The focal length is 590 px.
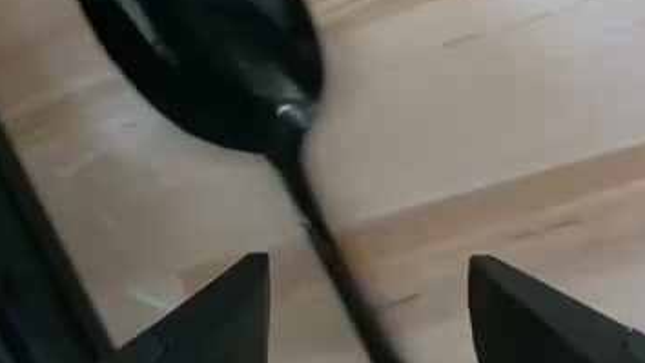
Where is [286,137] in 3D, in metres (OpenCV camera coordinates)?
(-0.008, -0.010, 0.139)

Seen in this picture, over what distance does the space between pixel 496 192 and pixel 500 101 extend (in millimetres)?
22

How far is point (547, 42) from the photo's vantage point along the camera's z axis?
128mm

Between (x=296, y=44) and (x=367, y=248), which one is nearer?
(x=296, y=44)

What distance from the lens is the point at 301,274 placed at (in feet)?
0.513

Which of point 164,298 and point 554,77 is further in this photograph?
point 164,298

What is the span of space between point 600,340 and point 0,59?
0.479 ft

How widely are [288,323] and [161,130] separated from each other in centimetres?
6.2

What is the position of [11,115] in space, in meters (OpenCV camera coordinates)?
(-0.081, -0.017, 0.152)

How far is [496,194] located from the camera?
142 mm

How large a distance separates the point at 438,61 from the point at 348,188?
37 millimetres

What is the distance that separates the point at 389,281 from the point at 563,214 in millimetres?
46

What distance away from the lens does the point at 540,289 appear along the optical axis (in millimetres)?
90

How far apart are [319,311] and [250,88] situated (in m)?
0.064

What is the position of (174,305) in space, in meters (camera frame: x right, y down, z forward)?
(-0.042, 0.035, 0.166)

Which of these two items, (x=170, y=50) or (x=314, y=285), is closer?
(x=170, y=50)

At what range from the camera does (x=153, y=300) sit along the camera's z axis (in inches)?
6.52

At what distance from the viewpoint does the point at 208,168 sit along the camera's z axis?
0.149m

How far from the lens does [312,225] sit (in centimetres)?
15.0

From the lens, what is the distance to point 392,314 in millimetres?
157

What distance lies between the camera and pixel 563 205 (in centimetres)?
14.0
